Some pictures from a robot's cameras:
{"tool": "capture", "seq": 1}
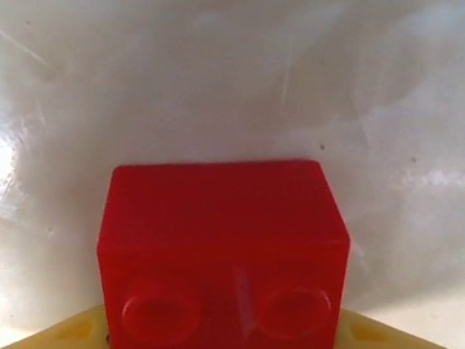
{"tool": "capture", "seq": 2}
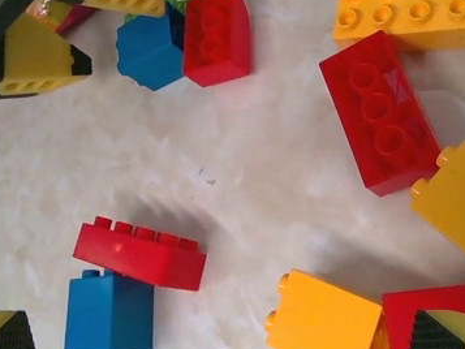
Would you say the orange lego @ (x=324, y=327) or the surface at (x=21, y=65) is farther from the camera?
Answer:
The surface at (x=21, y=65).
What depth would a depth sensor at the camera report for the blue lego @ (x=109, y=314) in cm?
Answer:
24.9 cm.
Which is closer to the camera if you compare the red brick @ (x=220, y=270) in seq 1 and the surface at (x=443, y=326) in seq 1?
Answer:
The red brick @ (x=220, y=270) in seq 1.
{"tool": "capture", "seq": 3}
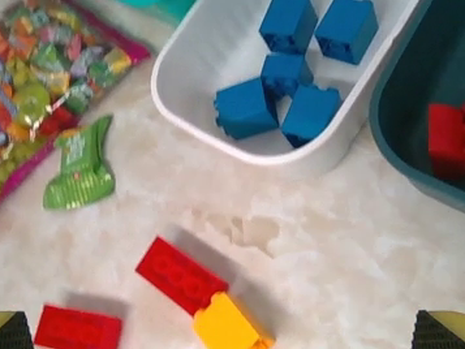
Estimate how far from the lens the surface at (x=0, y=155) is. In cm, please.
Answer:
46.6 cm.
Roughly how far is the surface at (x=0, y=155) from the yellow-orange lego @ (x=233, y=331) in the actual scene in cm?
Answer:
27.8 cm.
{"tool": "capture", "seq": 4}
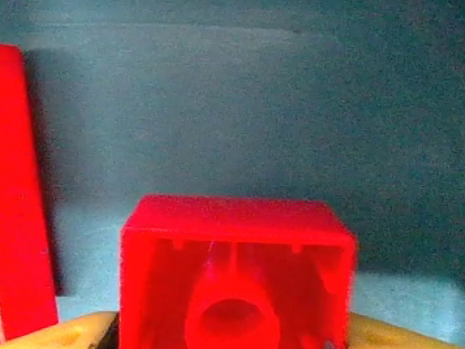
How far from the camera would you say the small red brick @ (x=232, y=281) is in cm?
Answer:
7.9 cm.
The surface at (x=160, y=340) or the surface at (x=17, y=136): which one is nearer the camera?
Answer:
The surface at (x=160, y=340).
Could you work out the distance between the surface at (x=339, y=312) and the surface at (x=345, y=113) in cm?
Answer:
4.3 cm.
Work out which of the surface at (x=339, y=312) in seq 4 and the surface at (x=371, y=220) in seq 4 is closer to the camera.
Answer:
The surface at (x=339, y=312) in seq 4.
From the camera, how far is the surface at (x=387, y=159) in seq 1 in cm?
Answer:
8.3 cm.
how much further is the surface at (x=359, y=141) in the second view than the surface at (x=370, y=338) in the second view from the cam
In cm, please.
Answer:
3.1 cm.
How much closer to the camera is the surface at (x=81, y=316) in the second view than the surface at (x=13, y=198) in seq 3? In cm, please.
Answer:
23.8 cm.
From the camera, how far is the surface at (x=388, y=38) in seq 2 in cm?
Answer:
22.5 cm.
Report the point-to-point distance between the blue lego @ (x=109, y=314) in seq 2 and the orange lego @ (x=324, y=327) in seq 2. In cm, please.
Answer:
10.9 cm.
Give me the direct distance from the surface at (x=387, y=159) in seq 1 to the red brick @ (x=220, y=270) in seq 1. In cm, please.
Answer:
3.4 cm.
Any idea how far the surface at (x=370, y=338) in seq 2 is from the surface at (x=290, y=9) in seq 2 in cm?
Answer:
17.6 cm.
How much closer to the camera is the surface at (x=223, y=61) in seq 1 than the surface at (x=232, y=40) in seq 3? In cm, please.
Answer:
37.5 cm.
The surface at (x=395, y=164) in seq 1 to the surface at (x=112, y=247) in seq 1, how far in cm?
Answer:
4.7 cm.
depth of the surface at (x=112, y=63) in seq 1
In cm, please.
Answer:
6.9 cm.
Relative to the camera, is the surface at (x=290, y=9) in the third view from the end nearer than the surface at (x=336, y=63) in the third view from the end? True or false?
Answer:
False.
